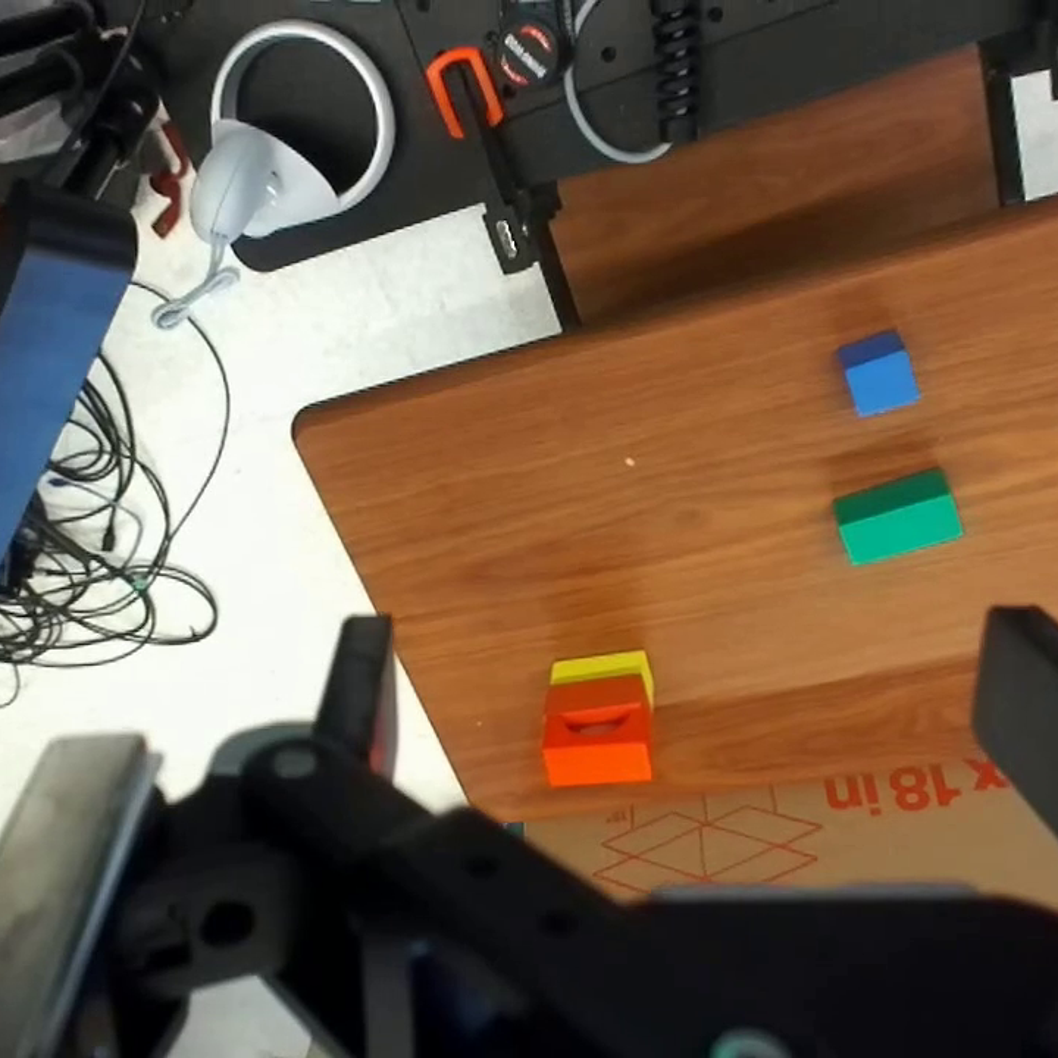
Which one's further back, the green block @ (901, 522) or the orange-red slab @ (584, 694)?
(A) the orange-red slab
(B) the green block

A

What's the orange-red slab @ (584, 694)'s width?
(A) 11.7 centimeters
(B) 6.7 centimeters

B

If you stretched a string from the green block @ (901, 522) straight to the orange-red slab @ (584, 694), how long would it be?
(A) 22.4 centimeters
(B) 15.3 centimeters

A

